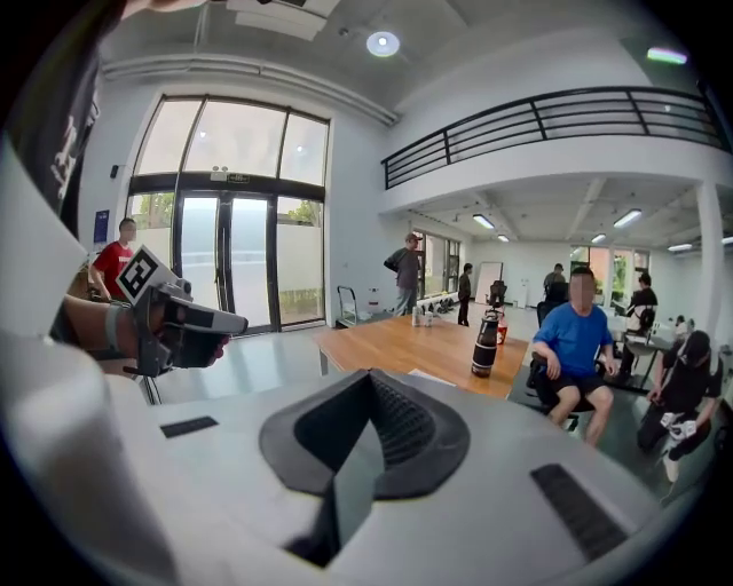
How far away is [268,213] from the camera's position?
2.61 metres

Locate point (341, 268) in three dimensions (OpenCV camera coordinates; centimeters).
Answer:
(-53.8, -33.0, 327.1)

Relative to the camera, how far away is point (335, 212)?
10.076 ft

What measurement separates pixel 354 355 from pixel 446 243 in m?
6.41

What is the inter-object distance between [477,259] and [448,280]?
4.999 feet

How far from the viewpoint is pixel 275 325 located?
285.7cm

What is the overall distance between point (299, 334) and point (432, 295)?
15.078 feet

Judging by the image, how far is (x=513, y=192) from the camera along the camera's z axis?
7.728ft

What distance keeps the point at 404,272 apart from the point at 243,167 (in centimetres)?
328.2

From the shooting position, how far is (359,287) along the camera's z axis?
11.548 ft

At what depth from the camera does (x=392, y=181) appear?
3480 millimetres

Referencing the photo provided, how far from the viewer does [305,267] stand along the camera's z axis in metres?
3.16

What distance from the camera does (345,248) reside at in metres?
3.27

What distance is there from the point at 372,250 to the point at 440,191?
1.76 m

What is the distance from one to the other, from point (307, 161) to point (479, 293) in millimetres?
6972

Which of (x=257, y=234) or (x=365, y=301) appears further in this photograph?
(x=365, y=301)

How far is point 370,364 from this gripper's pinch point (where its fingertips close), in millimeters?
728

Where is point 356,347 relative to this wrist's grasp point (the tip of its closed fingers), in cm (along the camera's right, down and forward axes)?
(-6.7, 29.5, 82.8)

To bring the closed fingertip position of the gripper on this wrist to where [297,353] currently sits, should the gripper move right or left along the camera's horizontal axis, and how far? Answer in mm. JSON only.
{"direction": "left", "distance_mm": 1027}

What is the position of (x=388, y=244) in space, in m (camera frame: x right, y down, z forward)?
(0.438, -0.954, 3.914)

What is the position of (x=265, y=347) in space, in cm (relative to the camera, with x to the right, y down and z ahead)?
(-159.9, 94.7, 231.6)

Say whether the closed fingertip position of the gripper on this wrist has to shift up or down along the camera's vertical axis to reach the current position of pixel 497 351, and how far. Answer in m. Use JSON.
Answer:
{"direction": "down", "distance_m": 0.316}

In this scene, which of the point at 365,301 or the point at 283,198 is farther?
the point at 365,301

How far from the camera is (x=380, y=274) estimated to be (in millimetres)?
3826

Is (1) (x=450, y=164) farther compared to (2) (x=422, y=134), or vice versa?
(2) (x=422, y=134)
